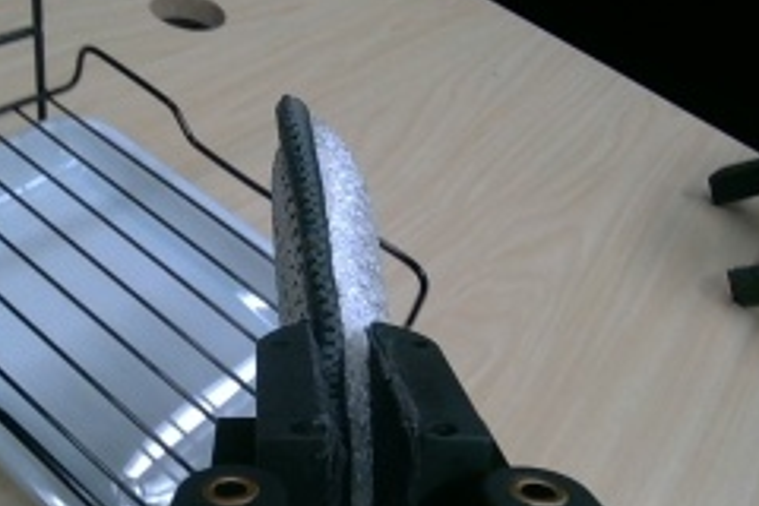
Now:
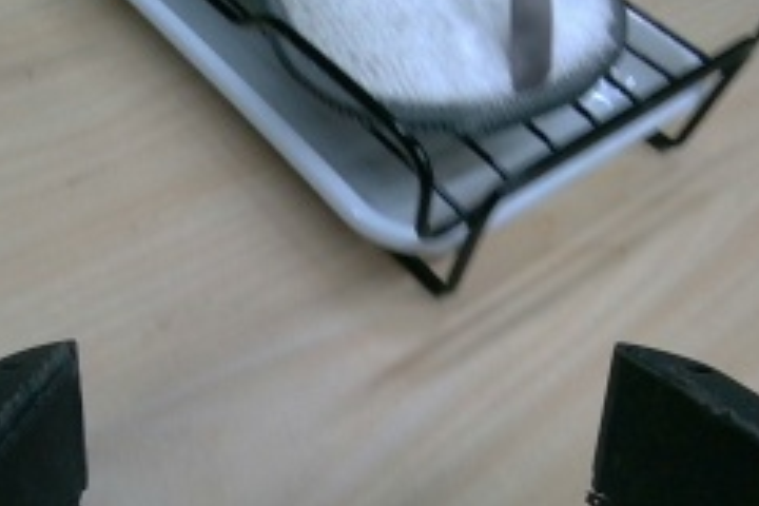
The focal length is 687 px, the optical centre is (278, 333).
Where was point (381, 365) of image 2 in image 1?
out of view
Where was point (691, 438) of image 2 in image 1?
on the gripper
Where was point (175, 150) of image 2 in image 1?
out of view
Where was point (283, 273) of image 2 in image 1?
out of view
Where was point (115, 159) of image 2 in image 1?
out of view
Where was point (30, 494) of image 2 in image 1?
on the gripper
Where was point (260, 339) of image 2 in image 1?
out of view
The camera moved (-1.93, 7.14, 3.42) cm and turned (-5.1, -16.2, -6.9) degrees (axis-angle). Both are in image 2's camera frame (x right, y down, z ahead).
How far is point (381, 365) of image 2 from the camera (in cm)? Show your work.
In image 1: out of view, so can't triangulate
Depth by eye ≈ 17.8 cm
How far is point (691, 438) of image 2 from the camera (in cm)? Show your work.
In image 1: it moves with the camera, so can't triangulate
Depth by eye ≈ 8.0 cm
